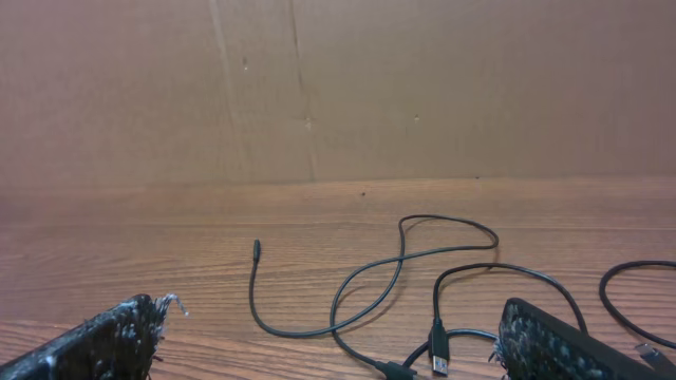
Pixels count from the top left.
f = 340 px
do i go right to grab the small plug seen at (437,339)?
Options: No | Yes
Yes
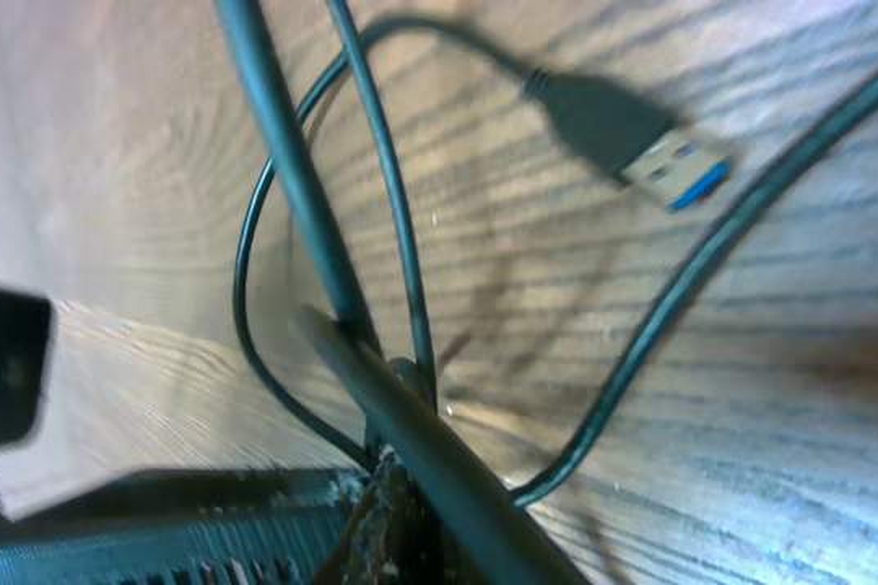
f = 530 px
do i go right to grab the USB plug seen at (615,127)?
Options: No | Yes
Yes
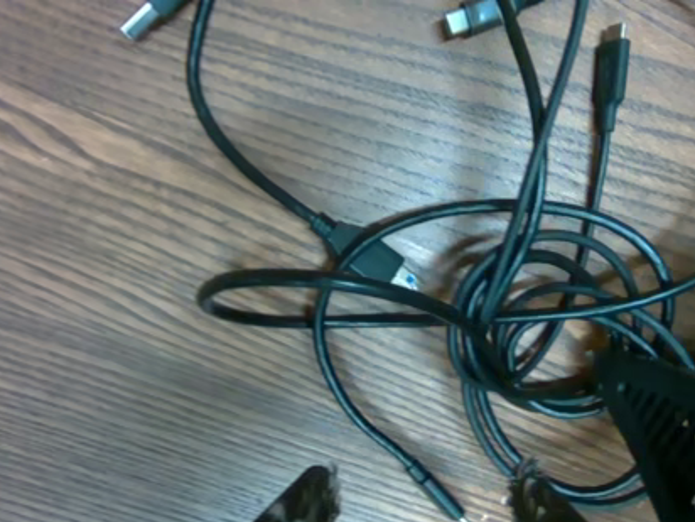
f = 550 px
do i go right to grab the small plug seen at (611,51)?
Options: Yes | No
Yes
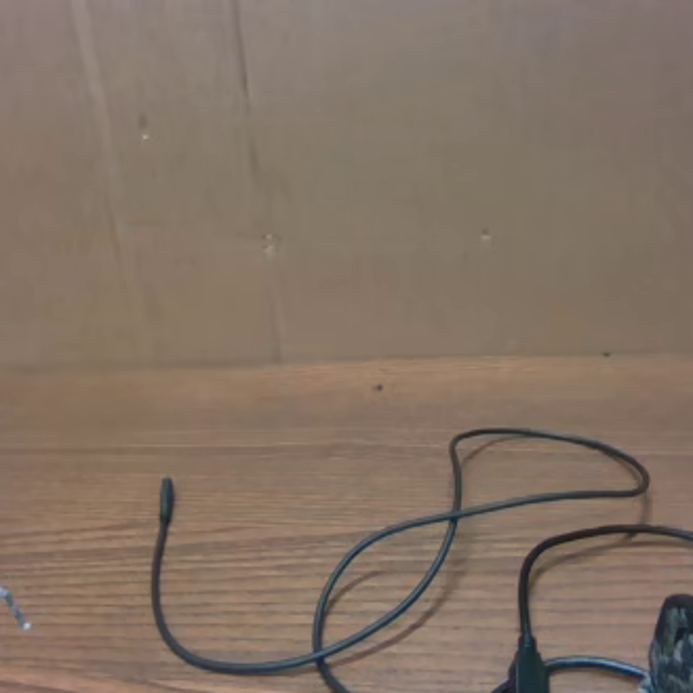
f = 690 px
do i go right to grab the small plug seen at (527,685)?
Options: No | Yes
Yes
